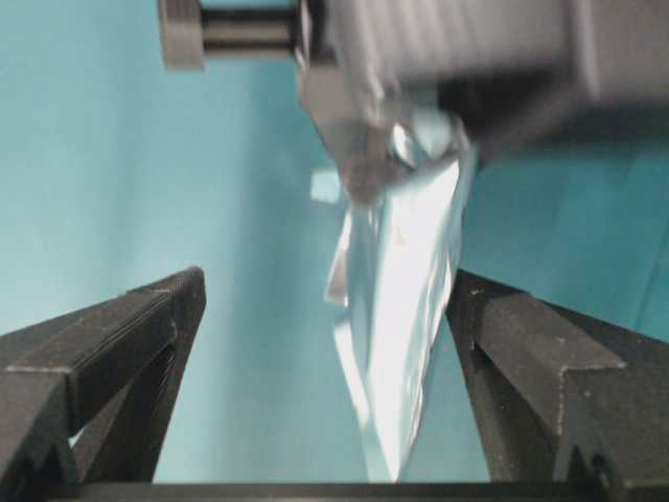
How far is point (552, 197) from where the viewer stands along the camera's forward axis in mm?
301

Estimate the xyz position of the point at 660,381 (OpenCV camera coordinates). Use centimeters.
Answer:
(4.2, 1.5, 8.6)

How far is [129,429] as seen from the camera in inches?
4.84

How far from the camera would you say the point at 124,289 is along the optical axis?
0.305 metres

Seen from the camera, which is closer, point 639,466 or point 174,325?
point 639,466

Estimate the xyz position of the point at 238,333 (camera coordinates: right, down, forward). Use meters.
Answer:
(-0.043, 0.034, 0.317)

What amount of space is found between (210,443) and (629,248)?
8.74 inches

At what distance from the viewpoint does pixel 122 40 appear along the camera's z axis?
10.44 inches

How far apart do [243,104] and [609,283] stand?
188mm

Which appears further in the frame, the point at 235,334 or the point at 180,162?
the point at 235,334

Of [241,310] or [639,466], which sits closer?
[639,466]

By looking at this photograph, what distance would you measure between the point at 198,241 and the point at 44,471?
0.696ft

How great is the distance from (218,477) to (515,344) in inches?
10.59

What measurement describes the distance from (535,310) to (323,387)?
0.735 feet

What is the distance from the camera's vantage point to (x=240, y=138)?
0.283 metres

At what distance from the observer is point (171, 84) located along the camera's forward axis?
0.273m

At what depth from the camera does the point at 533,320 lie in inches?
4.38

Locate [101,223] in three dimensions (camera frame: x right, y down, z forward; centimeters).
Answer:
(-9.8, -1.6, 29.3)

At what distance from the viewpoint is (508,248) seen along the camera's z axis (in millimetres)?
309

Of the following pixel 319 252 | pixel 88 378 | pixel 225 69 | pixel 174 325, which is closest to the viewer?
pixel 88 378

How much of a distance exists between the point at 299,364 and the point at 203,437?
0.206ft

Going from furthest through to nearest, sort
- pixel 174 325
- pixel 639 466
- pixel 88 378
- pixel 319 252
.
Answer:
pixel 319 252 > pixel 174 325 > pixel 88 378 > pixel 639 466

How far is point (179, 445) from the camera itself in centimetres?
33.8
